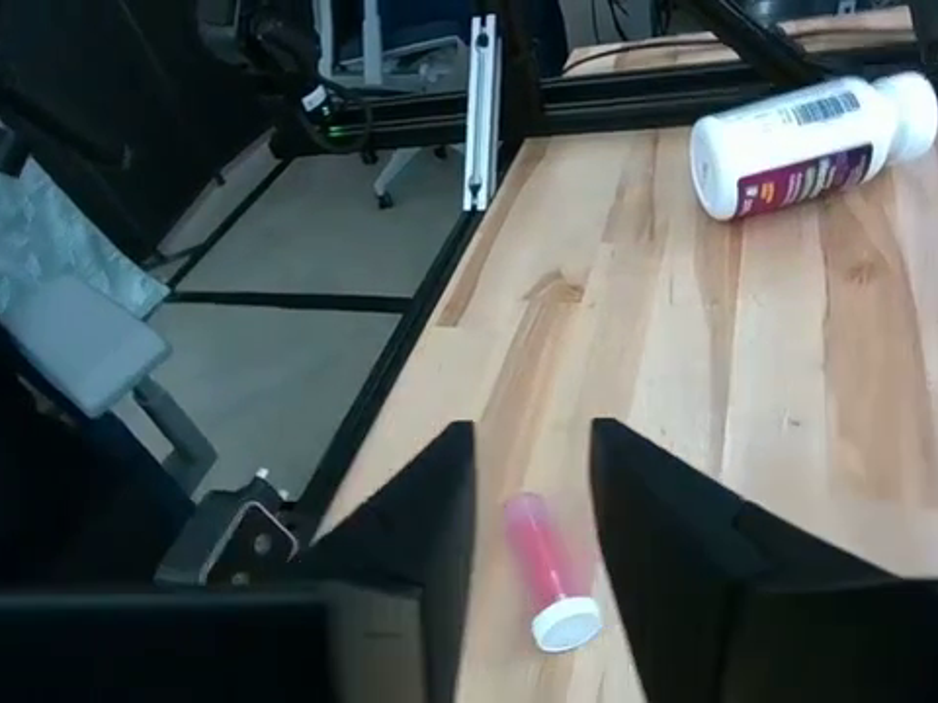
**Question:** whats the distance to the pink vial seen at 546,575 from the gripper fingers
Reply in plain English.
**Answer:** From the end effector fingertips to the pink vial seen at 546,575 it is 16.5 centimetres.

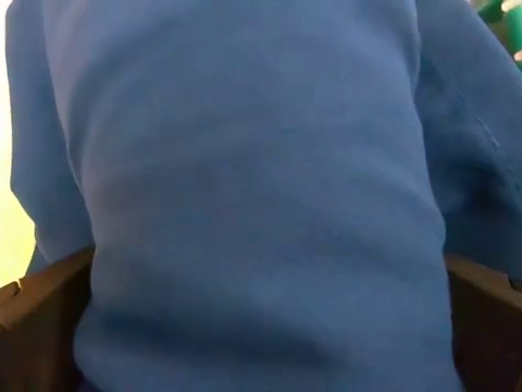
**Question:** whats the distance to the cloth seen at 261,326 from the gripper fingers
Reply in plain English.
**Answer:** From the end effector fingertips to the cloth seen at 261,326 it is 5.0 centimetres.

